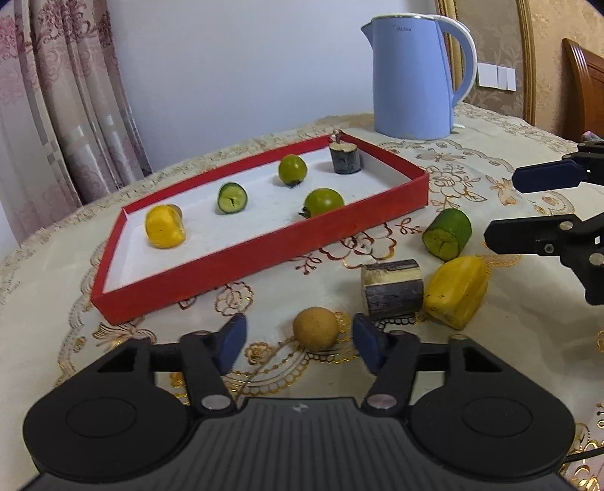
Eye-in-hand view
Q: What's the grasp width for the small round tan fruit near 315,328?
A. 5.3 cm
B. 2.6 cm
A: B
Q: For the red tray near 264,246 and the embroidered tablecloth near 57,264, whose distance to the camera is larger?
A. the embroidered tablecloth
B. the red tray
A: A
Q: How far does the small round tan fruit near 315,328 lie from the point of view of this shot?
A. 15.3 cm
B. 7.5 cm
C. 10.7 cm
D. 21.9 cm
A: A
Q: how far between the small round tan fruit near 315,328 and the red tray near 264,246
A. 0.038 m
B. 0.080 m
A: B
